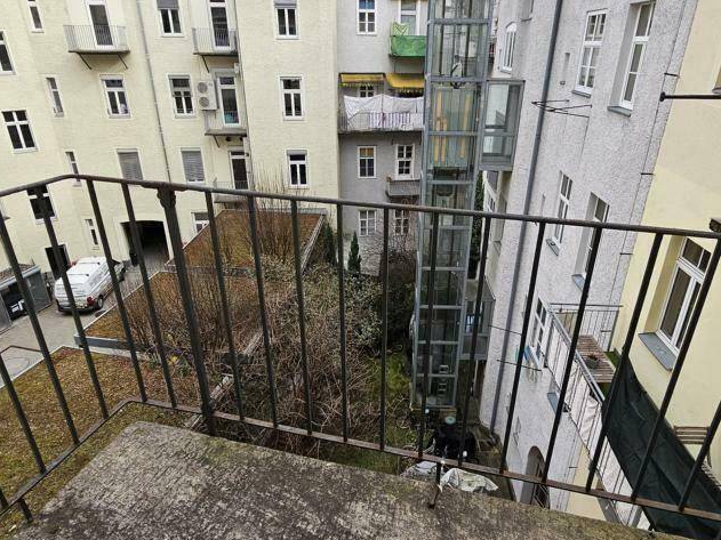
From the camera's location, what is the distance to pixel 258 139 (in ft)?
53.4

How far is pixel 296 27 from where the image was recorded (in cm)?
1502

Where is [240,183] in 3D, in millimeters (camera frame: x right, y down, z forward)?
(-4366, -3158, 17960)

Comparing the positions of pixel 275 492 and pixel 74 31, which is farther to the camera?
pixel 74 31

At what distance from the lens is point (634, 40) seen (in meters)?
5.51

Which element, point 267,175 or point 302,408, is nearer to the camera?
point 302,408

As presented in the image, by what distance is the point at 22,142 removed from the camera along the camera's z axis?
15980 mm

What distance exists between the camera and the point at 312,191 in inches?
658

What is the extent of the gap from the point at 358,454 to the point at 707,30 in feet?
26.7

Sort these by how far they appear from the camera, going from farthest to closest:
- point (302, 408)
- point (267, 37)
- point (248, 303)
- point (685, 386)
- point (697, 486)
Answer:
1. point (267, 37)
2. point (248, 303)
3. point (302, 408)
4. point (685, 386)
5. point (697, 486)

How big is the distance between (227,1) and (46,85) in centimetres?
651

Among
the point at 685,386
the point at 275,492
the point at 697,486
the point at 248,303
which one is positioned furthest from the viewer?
the point at 248,303

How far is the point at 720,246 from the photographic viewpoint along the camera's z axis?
1.35 meters

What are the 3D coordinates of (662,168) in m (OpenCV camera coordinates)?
(2.96, -0.99, 4.62)

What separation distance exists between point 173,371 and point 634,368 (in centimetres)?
788

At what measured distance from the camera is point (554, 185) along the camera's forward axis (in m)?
7.69

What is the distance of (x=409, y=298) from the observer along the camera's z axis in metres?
15.7

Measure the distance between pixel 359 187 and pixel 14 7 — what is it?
11.9m

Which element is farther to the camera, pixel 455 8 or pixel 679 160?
pixel 455 8

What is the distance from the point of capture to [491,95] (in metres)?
10.4

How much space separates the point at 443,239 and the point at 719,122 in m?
6.82

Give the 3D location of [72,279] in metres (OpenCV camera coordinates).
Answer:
(-8.56, 0.30, 14.71)

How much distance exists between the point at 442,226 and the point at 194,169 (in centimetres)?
1067
